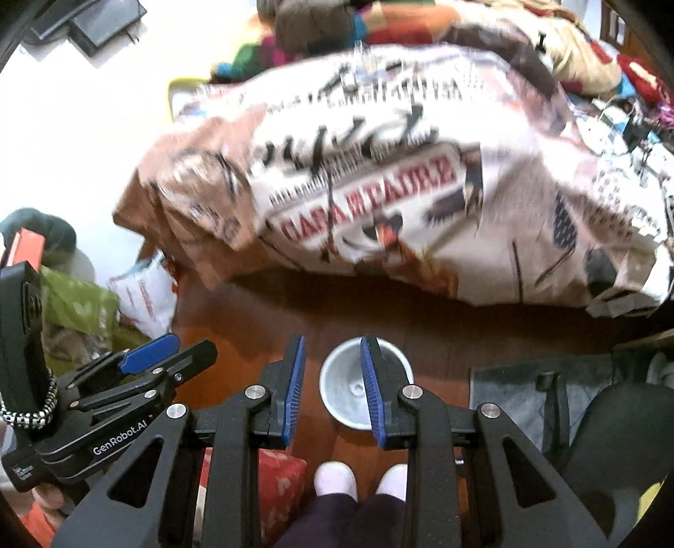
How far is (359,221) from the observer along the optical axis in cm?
34.3

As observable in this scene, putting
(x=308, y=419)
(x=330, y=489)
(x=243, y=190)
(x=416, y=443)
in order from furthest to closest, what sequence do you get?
(x=308, y=419), (x=330, y=489), (x=243, y=190), (x=416, y=443)

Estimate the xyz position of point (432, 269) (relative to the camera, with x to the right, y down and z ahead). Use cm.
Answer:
(14.5, -1.2, 34.3)

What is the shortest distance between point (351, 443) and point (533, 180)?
2.278 feet

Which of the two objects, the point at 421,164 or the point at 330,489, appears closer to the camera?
the point at 421,164

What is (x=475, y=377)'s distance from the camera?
0.55m

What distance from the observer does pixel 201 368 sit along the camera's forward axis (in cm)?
14.5

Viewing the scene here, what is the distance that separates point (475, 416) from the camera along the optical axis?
0.06 metres

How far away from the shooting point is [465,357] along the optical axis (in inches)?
22.85

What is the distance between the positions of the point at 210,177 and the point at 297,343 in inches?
15.30

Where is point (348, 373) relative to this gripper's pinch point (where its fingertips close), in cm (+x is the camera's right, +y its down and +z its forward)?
(4.8, 20.2, 49.7)

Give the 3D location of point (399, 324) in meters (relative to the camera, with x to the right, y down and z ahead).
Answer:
(0.188, 0.121, 0.665)

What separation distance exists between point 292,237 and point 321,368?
0.44m

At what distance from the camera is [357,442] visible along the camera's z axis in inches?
23.16

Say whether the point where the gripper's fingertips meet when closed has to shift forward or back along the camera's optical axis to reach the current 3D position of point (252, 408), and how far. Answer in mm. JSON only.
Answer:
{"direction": "back", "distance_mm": 61}

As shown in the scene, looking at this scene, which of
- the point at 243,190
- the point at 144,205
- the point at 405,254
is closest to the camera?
the point at 405,254

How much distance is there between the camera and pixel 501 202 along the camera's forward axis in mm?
261

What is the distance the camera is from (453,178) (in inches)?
10.88

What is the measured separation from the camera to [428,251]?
32.0 cm

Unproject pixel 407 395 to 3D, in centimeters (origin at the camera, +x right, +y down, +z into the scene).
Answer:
(2.5, 3.7, 7.4)

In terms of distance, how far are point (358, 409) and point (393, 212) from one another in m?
0.47

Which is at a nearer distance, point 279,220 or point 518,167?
point 518,167

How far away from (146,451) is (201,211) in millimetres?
422

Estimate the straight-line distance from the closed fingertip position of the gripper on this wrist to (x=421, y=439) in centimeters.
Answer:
7.8

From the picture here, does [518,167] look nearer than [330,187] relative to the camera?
Yes

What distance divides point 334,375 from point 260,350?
1.011ft

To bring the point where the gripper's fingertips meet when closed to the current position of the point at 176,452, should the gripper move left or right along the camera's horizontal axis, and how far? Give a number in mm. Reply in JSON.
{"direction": "left", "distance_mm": 40}
